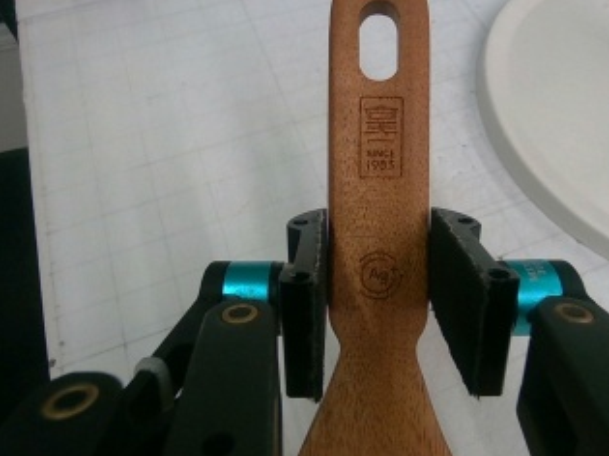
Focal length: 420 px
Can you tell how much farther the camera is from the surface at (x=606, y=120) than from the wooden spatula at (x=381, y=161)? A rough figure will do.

4 inches

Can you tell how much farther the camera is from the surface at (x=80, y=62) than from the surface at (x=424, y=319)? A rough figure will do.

6 inches

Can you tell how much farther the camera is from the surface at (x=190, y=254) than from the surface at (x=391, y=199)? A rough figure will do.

4 inches

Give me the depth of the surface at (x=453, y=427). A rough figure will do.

6 inches

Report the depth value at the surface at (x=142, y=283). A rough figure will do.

7 inches

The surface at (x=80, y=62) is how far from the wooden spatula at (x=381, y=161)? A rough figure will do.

8 inches

